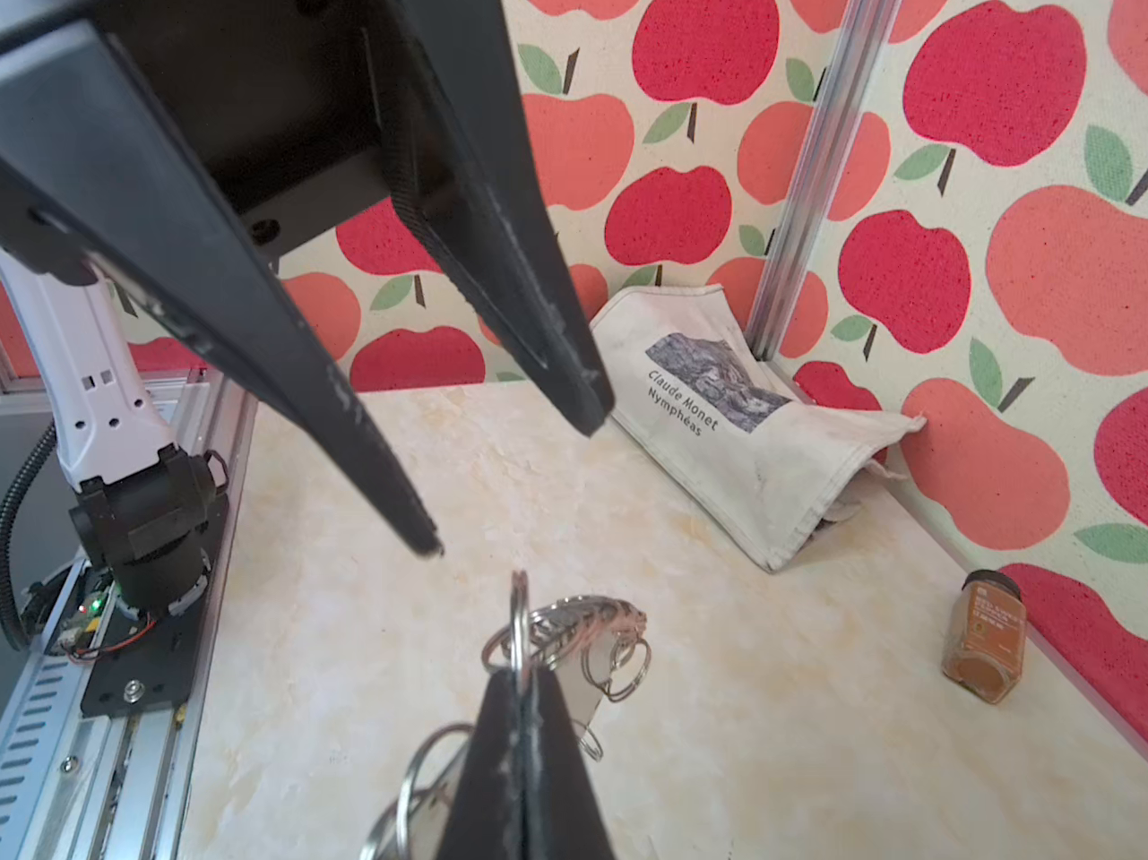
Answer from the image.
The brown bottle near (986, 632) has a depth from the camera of 500 mm.
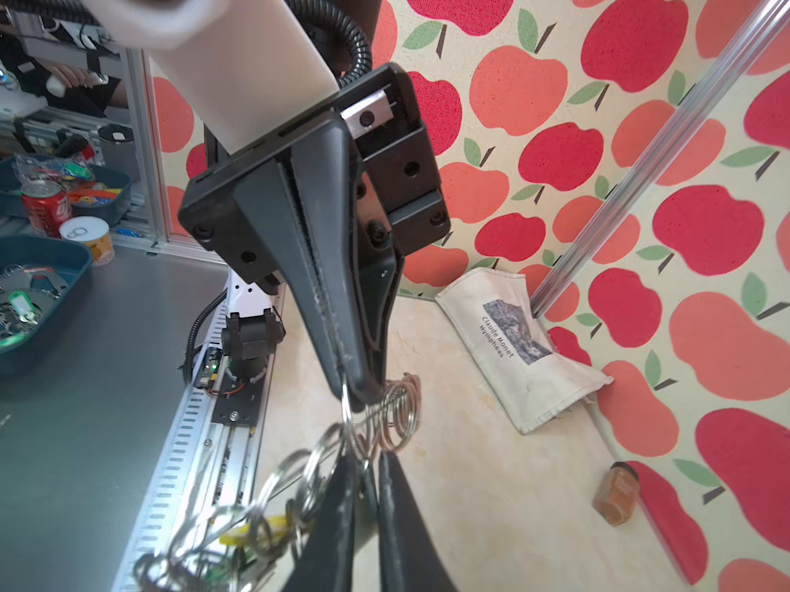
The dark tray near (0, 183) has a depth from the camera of 692 mm.
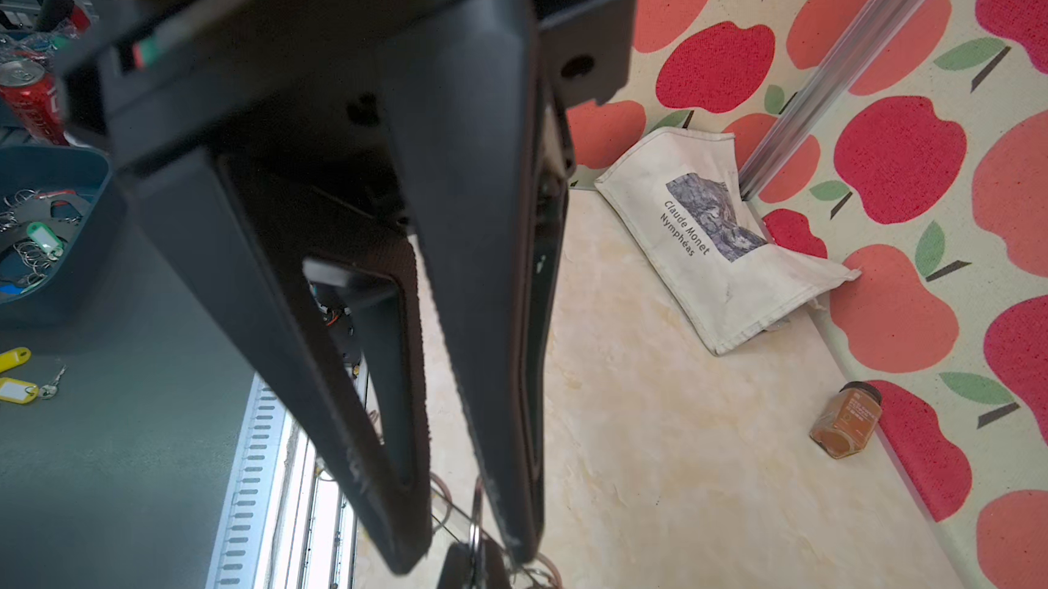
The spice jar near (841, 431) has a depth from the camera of 522 mm.
